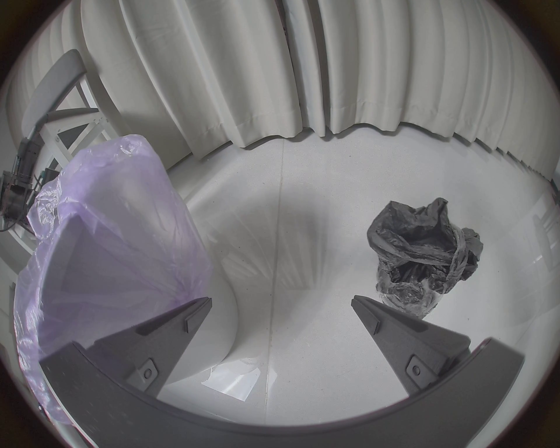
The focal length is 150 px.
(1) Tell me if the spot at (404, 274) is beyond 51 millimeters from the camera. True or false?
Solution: true
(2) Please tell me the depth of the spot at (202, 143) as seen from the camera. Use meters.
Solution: roughly 0.504 meters
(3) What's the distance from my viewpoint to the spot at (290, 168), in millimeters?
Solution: roughly 396 millimeters
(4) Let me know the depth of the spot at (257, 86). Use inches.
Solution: roughly 13.9 inches
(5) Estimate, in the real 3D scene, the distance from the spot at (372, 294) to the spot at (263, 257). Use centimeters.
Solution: roughly 19.0 centimeters
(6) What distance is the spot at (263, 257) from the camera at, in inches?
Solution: roughly 10.5 inches
